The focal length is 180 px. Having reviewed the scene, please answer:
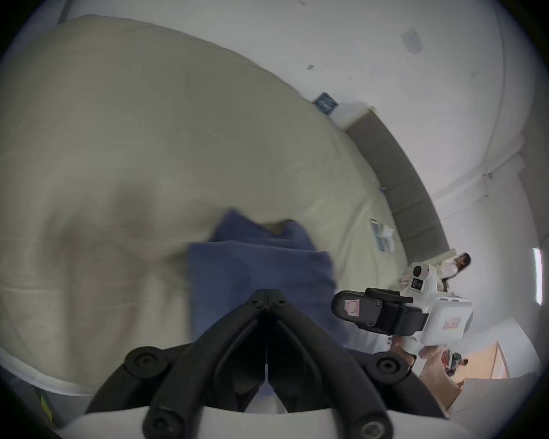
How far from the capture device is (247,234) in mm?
226

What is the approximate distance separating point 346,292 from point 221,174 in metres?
0.23

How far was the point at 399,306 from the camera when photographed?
149 mm

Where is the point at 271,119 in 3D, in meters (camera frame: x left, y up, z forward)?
(0.007, 0.272, 0.429)

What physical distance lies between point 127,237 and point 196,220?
0.08 meters

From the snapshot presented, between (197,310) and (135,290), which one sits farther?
(197,310)

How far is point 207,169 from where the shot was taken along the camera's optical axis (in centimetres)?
22.9

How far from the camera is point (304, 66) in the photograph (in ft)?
2.61

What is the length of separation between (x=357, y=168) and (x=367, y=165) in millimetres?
260

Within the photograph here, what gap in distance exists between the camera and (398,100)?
1040 mm

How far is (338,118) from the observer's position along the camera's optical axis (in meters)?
1.22

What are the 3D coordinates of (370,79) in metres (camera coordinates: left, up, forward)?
(-0.707, 1.017, 0.877)

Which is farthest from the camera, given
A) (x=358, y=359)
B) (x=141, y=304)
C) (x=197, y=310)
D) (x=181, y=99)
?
(x=181, y=99)

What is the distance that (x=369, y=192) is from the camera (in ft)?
2.61

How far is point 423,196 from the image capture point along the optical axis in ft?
2.59

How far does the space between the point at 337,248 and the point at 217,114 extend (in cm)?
38.0

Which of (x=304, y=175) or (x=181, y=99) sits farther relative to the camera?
(x=304, y=175)

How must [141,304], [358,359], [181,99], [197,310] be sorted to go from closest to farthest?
[358,359], [141,304], [197,310], [181,99]

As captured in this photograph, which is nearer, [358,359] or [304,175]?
[358,359]

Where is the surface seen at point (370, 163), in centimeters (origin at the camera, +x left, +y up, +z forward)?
(-66.4, 38.5, 105.7)

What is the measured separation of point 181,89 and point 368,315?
1.570 feet

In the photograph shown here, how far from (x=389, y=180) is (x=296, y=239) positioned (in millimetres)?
1014

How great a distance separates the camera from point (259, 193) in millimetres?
279
